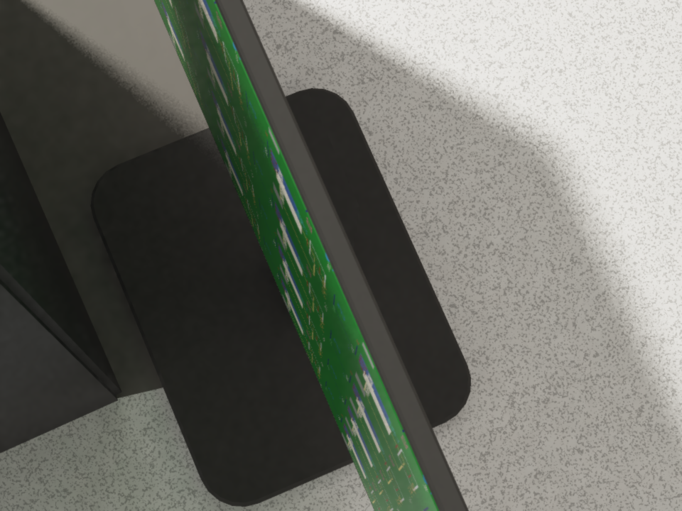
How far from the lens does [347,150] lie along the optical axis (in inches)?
37.99

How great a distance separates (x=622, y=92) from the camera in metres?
0.987

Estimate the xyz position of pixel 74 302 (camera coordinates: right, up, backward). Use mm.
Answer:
(-146, -26, -878)

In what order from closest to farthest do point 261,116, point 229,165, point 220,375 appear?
point 261,116 < point 229,165 < point 220,375

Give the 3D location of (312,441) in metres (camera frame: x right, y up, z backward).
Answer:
(-0.016, -0.108, -0.929)

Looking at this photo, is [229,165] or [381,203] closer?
[229,165]

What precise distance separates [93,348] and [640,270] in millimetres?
334

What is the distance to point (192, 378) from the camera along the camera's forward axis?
0.935m

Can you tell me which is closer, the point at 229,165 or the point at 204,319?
the point at 229,165

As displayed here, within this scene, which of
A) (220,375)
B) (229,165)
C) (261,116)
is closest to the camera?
(261,116)

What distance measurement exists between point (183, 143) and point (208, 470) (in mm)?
197

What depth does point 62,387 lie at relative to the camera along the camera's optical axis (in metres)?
0.823

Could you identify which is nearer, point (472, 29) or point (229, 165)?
point (229, 165)

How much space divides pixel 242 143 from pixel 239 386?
0.280 meters

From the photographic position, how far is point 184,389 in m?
0.933

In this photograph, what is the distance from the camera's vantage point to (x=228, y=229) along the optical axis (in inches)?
37.53

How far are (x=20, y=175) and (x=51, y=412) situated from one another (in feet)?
0.440

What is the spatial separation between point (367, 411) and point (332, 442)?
1.023ft

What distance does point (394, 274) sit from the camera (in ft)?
3.117

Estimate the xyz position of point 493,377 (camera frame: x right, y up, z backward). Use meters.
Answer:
(0.091, -0.073, -0.949)

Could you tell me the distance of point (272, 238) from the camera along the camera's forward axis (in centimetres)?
74.9

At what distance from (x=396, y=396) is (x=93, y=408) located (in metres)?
0.449

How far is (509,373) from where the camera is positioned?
0.950m
